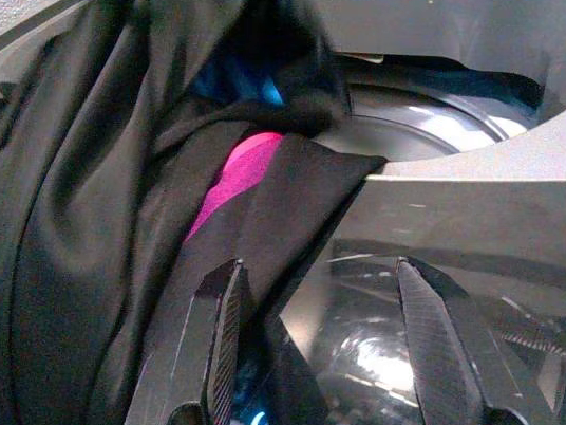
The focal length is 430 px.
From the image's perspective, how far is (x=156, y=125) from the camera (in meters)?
0.149

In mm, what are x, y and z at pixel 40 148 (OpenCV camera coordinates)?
(-81, -21, 140)

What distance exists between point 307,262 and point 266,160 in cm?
4.0

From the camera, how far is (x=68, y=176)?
136mm

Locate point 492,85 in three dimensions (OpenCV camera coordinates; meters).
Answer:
(0.186, -0.113, 0.383)

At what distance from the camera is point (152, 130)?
14.6 cm

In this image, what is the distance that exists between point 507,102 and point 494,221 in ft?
1.019

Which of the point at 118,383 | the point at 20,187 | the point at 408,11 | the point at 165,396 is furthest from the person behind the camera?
the point at 408,11

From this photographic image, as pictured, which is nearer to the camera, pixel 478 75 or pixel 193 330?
pixel 193 330

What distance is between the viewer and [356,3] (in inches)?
14.84

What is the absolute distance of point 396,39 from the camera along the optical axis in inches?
15.03

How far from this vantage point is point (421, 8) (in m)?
0.354

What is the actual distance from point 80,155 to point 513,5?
315 mm

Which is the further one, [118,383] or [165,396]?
[118,383]

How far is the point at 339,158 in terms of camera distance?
0.133 meters

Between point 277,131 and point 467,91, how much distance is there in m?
0.301

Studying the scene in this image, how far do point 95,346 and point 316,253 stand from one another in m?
0.063

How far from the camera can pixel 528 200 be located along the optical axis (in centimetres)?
11.4

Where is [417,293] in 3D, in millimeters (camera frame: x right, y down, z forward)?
(30, 18, 97)

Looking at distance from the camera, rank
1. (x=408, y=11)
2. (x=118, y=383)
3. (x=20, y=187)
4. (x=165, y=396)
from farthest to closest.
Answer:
(x=408, y=11) > (x=20, y=187) > (x=118, y=383) > (x=165, y=396)

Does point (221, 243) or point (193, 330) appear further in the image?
point (221, 243)

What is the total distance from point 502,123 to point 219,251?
337 millimetres

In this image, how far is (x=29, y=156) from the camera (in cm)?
14.0
